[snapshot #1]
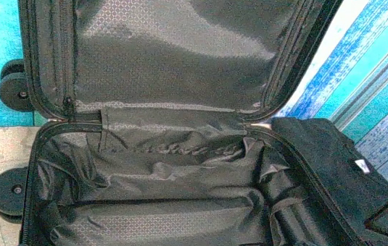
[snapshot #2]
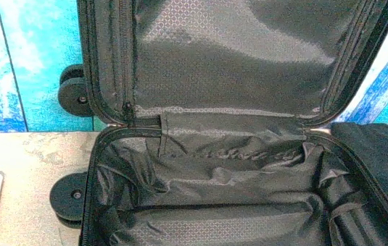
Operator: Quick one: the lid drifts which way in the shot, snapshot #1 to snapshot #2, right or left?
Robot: right
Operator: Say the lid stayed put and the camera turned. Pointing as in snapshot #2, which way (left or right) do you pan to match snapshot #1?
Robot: right
